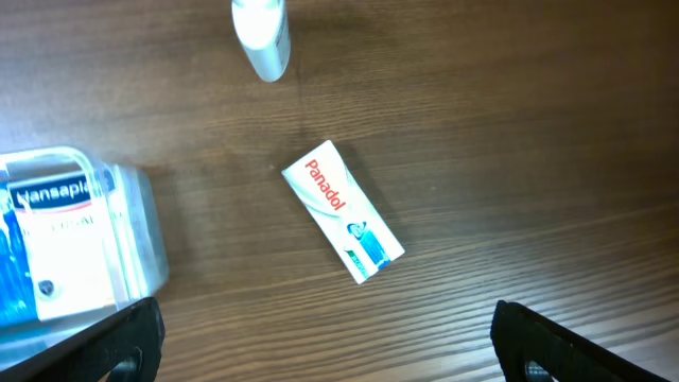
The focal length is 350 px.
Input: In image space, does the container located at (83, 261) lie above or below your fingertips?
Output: above
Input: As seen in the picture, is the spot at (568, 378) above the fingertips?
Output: no
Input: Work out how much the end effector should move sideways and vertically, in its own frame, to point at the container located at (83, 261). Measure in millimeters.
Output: 194 millimeters left / 87 millimeters down
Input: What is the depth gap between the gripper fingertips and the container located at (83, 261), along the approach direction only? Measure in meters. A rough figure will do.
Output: 0.14 meters
